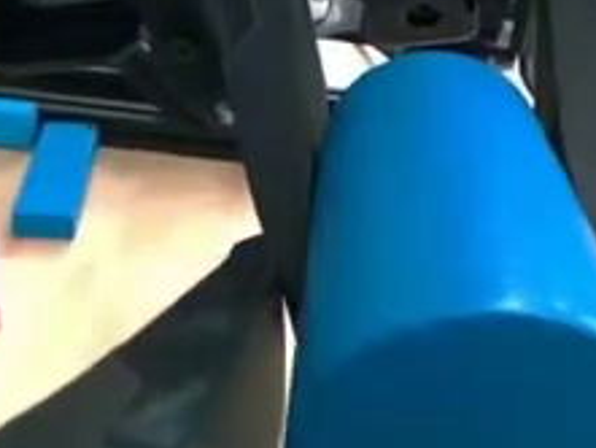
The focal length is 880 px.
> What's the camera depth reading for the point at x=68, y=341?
It's 38.1 centimeters away.
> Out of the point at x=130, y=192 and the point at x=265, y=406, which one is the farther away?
The point at x=130, y=192 lies farther out.
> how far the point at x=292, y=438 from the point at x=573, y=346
approx 2.2 centimeters
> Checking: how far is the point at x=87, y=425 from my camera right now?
About 6.5 centimeters.
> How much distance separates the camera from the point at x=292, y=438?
Approximately 6.9 centimeters.
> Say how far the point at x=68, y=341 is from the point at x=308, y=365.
That's roughly 32.9 centimeters.
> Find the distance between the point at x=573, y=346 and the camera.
Approximately 6.3 centimeters.
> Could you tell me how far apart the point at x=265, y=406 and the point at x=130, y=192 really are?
About 39.4 centimeters apart.
